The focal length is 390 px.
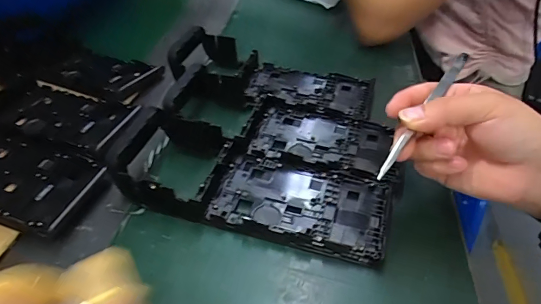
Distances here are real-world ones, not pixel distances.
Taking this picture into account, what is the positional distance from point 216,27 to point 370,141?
0.31 metres

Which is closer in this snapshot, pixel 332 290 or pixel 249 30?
pixel 332 290

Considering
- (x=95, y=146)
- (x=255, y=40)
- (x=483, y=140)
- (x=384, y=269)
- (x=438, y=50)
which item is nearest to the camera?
(x=483, y=140)

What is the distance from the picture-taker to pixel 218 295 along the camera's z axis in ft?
0.87

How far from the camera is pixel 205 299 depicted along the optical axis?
261 mm

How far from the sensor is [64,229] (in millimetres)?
295

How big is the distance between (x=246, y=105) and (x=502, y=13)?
0.42 m

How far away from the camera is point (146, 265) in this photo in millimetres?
274

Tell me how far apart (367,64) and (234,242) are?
30.2 centimetres

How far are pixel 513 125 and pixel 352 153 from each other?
0.449ft

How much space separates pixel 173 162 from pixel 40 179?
0.354 feet

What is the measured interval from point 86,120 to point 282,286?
0.822 ft

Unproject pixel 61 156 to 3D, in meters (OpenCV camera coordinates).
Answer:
(-0.183, 0.004, 0.338)

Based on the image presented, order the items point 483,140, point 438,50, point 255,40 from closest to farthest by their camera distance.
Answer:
point 483,140
point 255,40
point 438,50

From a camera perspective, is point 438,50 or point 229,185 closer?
point 229,185

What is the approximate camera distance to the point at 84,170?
325 mm

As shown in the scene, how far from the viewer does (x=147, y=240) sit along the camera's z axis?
0.961 ft

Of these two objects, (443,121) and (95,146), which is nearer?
(443,121)

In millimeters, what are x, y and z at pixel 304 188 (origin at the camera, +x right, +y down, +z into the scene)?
(28, 30, 320)

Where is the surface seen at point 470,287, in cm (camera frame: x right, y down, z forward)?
(13.5, 9.2, 26.1)

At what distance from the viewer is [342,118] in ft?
1.27

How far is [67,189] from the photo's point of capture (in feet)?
1.03

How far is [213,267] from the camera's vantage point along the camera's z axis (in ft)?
0.92
